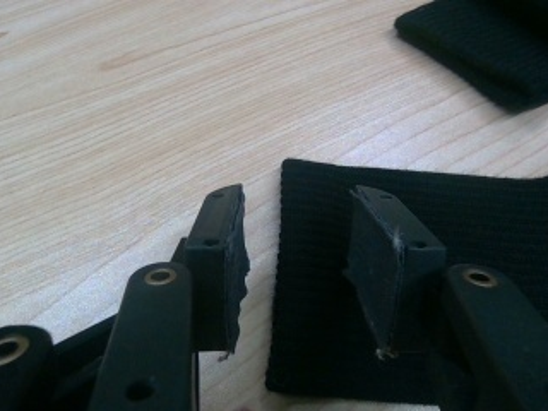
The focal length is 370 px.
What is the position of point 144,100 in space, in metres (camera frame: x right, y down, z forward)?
(-0.056, -0.046, 0.160)

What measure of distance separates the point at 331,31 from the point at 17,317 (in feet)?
0.569

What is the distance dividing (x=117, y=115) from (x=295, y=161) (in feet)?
0.264

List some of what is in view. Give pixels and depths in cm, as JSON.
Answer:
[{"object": "flat sock", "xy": [485, 225], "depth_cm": 11.0}, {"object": "folded sock", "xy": [519, 41], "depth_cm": 16.5}]

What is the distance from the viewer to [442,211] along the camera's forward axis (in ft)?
0.374

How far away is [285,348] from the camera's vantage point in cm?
10.5

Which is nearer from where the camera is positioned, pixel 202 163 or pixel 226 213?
pixel 226 213

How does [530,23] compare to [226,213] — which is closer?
[226,213]

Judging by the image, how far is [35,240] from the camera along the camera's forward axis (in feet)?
0.424

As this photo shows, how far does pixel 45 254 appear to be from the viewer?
0.416 feet

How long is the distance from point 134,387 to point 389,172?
11.0cm

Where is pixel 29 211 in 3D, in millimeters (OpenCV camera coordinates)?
(-91, 2, 135)

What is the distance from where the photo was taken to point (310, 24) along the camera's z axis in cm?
18.1

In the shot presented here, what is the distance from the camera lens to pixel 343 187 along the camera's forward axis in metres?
0.121

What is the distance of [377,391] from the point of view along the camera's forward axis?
89 millimetres

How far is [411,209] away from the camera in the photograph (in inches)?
4.55

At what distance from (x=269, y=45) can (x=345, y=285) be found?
0.124m

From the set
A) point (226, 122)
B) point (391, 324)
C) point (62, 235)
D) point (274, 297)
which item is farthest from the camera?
point (226, 122)
